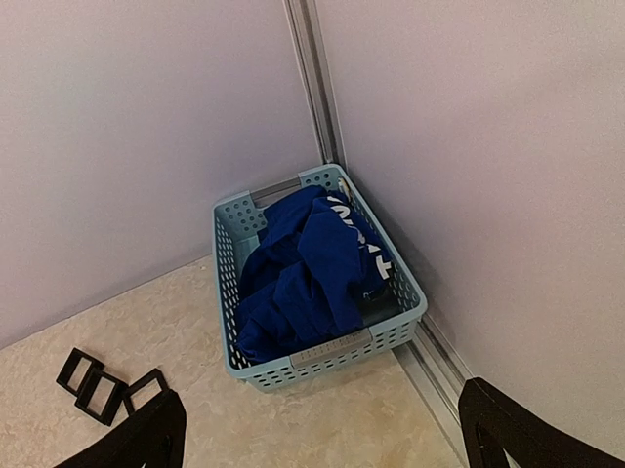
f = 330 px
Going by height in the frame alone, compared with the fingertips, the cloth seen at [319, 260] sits higher.
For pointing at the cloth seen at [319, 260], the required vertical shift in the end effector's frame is down.
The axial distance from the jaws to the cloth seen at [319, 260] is 22 cm.
